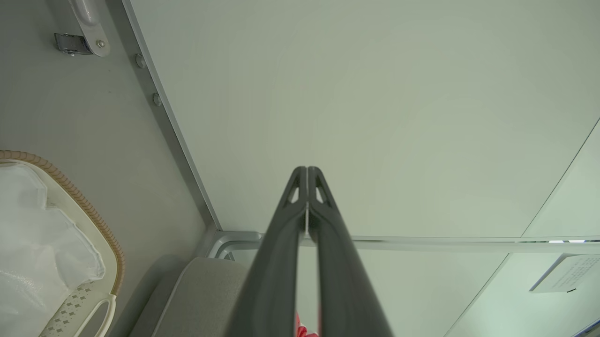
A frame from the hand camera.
Along the camera's viewing axis, the spot at pixel [524, 295] is 40.3 inches out.
Along the camera's viewing axis, the basket at [88, 220] is 14.1 inches out.
Along the camera's viewing axis, the spot at pixel [478, 252] is 34.2 inches out.
Along the camera's viewing axis, the spot at pixel [513, 318] is 45.9 inches out.
Along the camera's viewing axis, the spot at pixel [366, 116] is 23.5 inches out.
Along the camera's viewing axis, the spot at pixel [63, 237] is 13.9 inches out.
